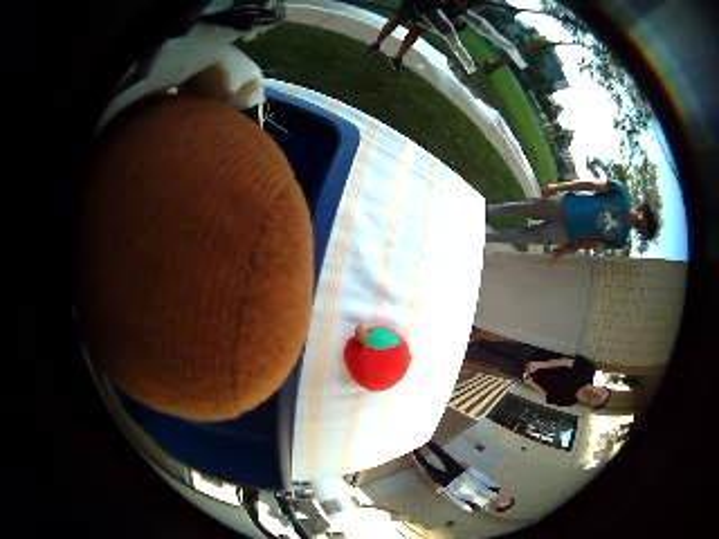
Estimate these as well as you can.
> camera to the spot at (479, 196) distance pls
Its depth is about 371 mm.
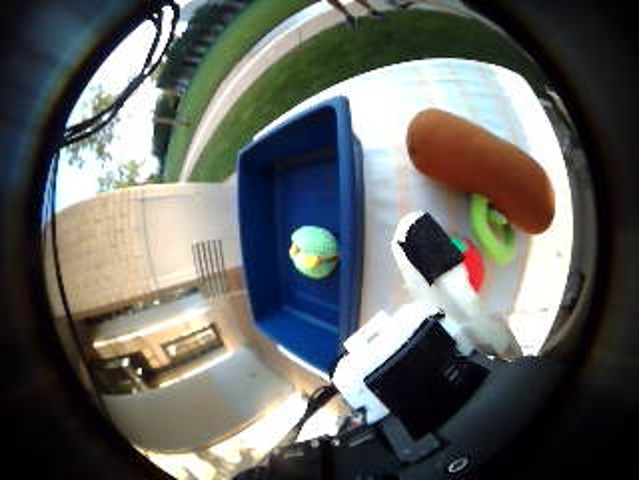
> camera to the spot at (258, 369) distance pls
Its depth is about 2726 mm.
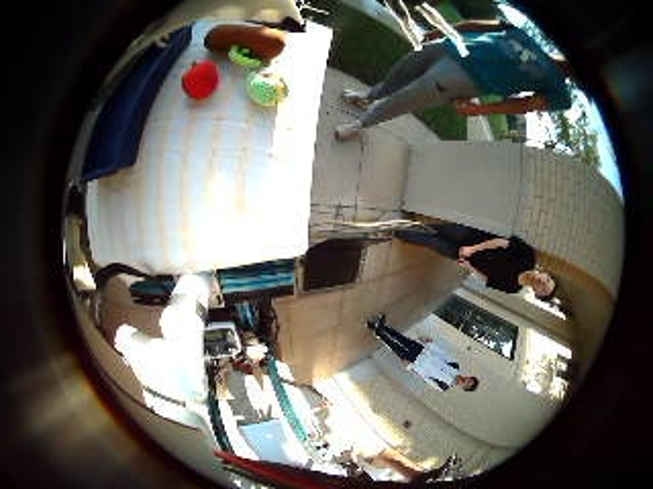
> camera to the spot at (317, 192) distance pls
Its depth is about 1172 mm.
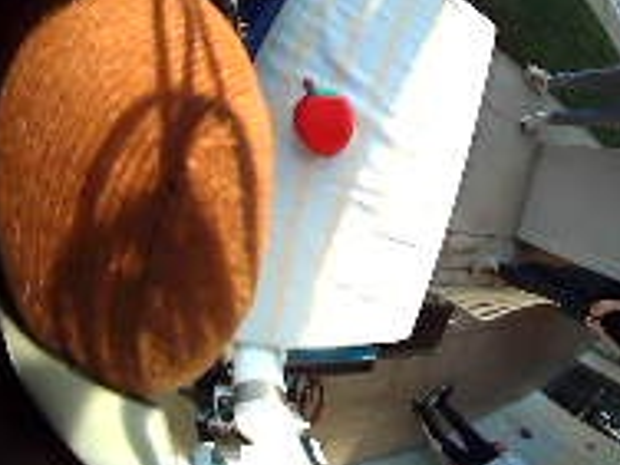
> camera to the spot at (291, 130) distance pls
Its depth is about 345 mm.
